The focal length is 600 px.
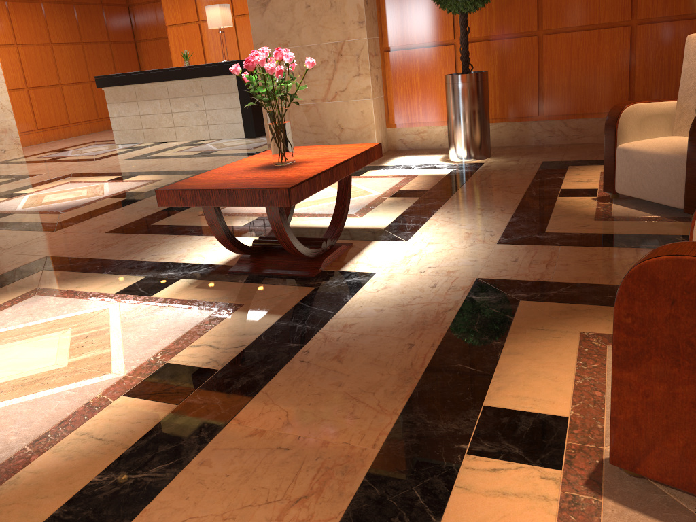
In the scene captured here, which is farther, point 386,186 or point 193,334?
point 386,186

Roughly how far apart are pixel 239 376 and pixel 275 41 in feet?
16.5

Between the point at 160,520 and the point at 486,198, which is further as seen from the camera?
the point at 486,198

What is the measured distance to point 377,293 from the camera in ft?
8.98

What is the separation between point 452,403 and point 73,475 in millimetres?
1111

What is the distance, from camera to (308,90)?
6453 millimetres

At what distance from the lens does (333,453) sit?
5.47 feet

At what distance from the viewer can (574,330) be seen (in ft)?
7.25

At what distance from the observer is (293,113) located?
21.7 ft

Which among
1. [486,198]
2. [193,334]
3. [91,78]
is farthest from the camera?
[91,78]

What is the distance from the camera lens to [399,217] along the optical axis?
3.96 metres

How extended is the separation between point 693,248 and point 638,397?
1.19 ft

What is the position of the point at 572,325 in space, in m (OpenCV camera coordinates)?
(0.84, 0.33, 2.25)

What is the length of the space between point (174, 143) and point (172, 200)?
23.6 ft

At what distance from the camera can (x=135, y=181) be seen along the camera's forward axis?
21.1 feet

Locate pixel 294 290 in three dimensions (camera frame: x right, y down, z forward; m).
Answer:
(-0.26, 0.26, 2.88)

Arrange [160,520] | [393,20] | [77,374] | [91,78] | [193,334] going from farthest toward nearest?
1. [91,78]
2. [393,20]
3. [193,334]
4. [77,374]
5. [160,520]

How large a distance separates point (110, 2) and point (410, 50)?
9898 millimetres

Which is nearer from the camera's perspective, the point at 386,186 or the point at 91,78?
the point at 386,186

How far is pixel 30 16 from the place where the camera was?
11.6 meters

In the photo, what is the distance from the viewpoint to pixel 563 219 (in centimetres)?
355

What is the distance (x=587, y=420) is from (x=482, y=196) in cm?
270

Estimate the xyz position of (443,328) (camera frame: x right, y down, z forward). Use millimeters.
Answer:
(370, 356, 2335)
